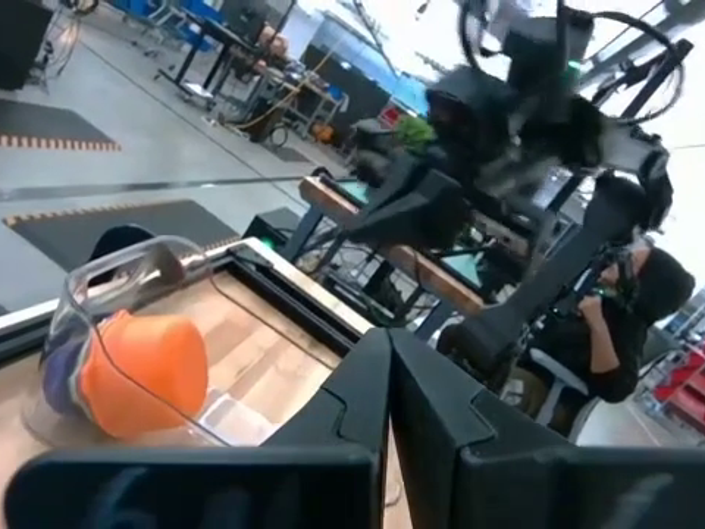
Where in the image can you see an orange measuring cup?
(140, 369)

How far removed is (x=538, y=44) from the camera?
1.078ft

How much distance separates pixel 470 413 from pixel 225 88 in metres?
5.788

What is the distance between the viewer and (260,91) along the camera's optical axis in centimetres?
518.3

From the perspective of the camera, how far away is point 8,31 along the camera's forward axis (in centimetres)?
270.3

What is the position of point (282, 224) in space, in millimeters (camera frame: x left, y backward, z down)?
(323, -2204, -186)

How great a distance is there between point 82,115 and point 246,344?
353.7 cm

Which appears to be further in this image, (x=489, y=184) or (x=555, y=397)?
(x=555, y=397)

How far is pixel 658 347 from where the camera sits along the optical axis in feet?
6.070

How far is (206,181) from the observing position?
3741 mm

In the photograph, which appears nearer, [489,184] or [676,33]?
[489,184]

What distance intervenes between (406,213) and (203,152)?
439.8cm

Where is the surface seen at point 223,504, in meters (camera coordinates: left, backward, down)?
(0.010, -0.036, 0.018)

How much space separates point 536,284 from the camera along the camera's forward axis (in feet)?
2.049

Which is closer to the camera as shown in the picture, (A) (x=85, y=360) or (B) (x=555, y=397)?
(A) (x=85, y=360)

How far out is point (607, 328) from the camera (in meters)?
1.733

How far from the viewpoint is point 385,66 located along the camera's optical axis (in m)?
4.966

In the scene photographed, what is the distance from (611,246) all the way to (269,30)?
205.72 inches
